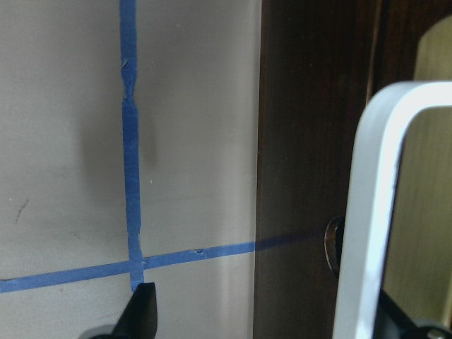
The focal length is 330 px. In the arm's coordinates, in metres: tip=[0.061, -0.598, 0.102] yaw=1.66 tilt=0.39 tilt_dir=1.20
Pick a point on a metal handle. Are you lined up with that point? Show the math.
Metal handle: at (374, 212)
Where the gripper would land: (196, 209)
Offset right in the image ≈ 0.031 m
Offset up in the image ≈ 0.050 m
Image right, in the arm's axes = (cos(yaw), sin(yaw)) = (cos(1.66), sin(1.66)) = (-0.089, 0.996)
Image up, in the arm's axes = (-sin(yaw), cos(yaw)) = (-0.996, -0.089)
Move = offset right · image right + offset up · image up = 0.031 · (-0.089, 0.996) + 0.050 · (-0.996, -0.089) = (-0.053, 0.026) m
Target = tip + move = (0.061, -0.598) + (-0.053, 0.026) = (0.008, -0.572) m
Length of the move = √((-0.053)² + 0.026²) = 0.059 m
Lined up (within 0.02 m)? 0.059 ≥ 0.02, so no
